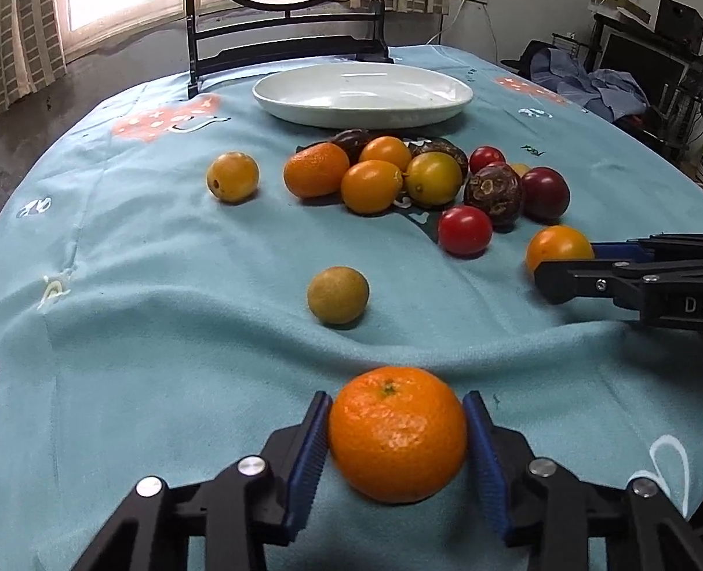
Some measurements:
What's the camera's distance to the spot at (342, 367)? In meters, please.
0.137 m
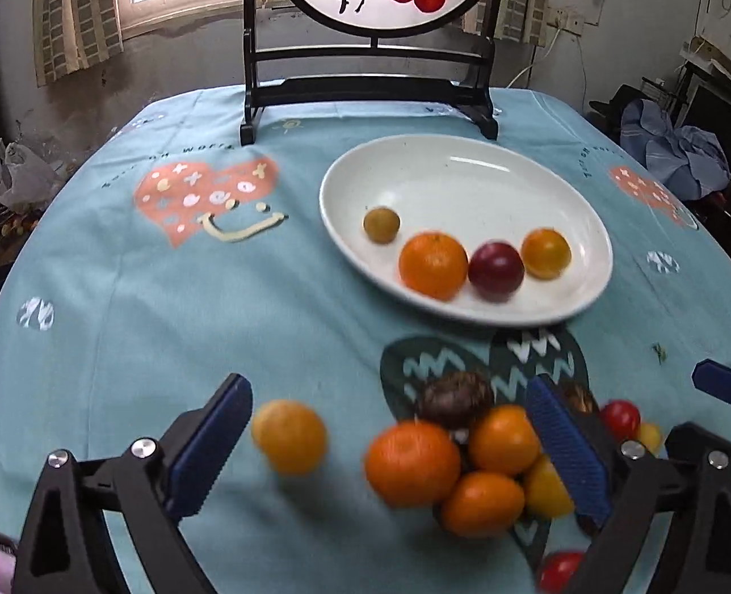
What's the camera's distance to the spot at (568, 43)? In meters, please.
0.859 m
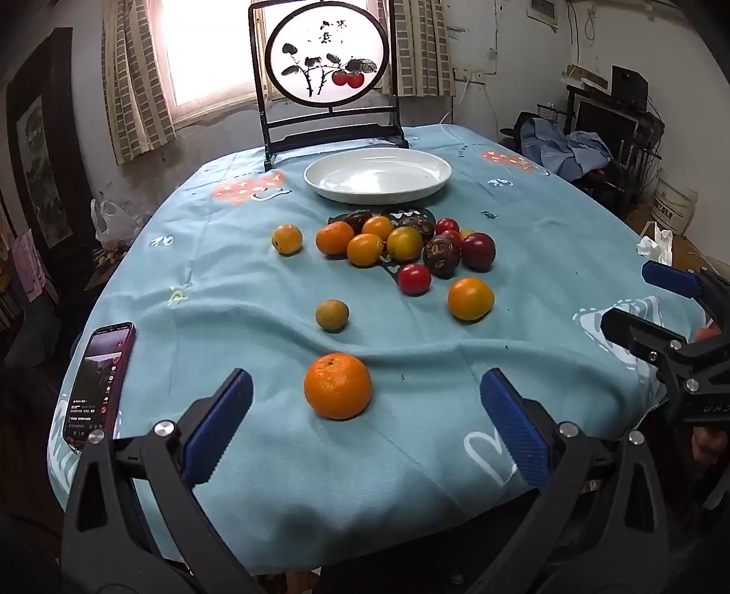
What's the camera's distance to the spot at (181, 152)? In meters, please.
1.031 m
